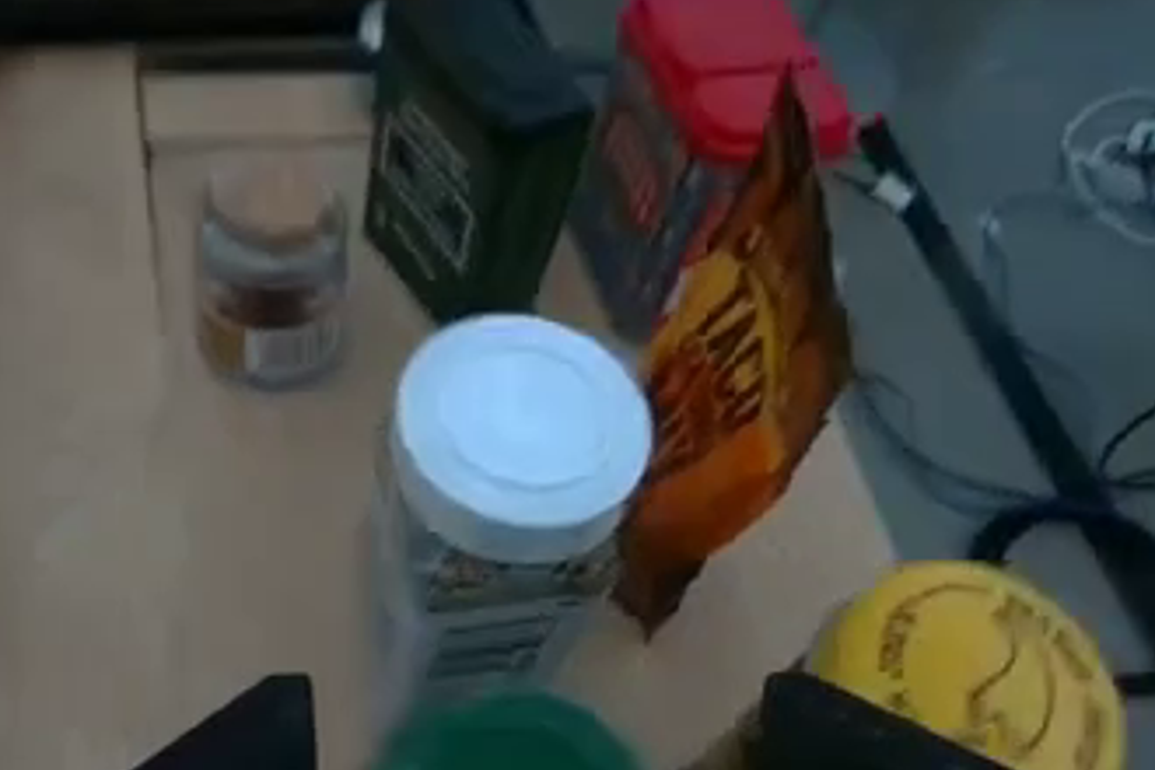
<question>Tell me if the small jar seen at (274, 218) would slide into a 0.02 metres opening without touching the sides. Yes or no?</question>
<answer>no</answer>
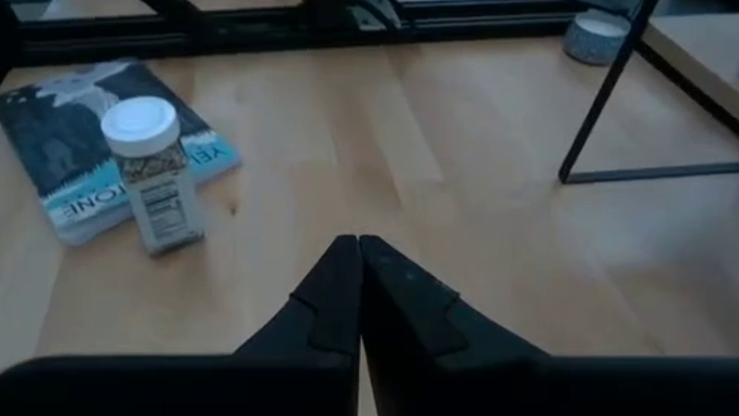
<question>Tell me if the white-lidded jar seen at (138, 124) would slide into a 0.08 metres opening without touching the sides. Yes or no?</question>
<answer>yes</answer>
